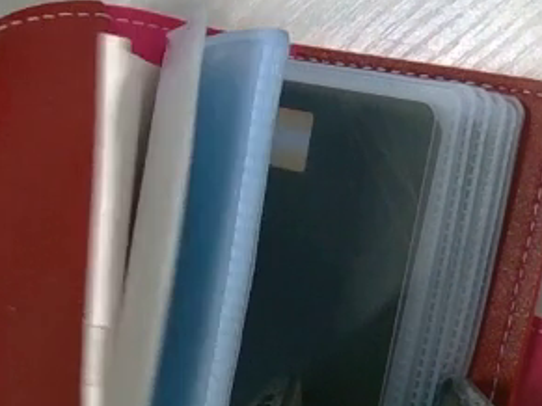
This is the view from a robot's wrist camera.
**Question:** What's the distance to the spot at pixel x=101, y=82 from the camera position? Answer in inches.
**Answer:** 6.3 inches

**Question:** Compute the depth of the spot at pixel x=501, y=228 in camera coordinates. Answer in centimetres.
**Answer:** 14.1 centimetres

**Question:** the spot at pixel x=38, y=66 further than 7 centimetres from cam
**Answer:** yep

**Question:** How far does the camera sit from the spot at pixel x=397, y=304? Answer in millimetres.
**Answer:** 141 millimetres

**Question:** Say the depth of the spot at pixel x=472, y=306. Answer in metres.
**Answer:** 0.140 metres

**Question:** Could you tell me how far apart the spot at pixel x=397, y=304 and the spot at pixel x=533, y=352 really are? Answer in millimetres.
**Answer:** 27 millimetres

